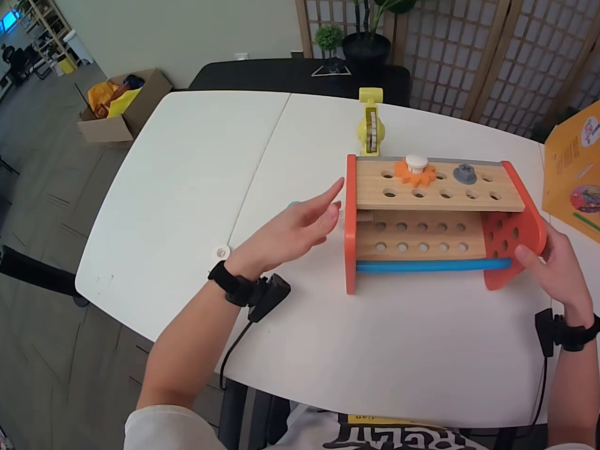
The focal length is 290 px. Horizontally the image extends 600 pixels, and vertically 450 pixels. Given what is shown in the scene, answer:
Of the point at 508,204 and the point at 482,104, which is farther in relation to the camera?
the point at 482,104

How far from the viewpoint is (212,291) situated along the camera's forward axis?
33.7cm

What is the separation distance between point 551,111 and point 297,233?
148.4 centimetres

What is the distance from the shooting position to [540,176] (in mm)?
452

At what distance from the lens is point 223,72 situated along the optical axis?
50.27 inches

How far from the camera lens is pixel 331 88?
3.595ft

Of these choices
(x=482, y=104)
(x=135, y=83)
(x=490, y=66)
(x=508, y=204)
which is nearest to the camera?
(x=508, y=204)

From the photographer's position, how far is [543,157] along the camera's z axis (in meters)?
0.47

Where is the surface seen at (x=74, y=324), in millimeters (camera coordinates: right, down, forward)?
(-1454, 632, 1324)

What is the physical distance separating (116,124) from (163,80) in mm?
404

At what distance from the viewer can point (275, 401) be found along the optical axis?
0.61m

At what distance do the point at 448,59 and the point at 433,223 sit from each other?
0.92 meters

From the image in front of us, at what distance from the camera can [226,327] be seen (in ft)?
1.15

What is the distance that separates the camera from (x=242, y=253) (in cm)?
34.2

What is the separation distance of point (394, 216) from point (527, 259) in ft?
0.76

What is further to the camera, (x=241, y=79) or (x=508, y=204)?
(x=241, y=79)

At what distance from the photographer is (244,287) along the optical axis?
345 mm

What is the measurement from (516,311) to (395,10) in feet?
3.44

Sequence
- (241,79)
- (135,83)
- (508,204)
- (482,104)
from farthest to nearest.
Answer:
1. (135,83)
2. (241,79)
3. (482,104)
4. (508,204)

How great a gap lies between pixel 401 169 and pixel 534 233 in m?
0.19

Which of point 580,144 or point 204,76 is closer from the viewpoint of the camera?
point 580,144

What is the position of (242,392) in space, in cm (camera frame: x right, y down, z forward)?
(-11.3, 30.8, 46.0)

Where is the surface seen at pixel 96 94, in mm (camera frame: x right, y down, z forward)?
(-1522, -936, 1555)
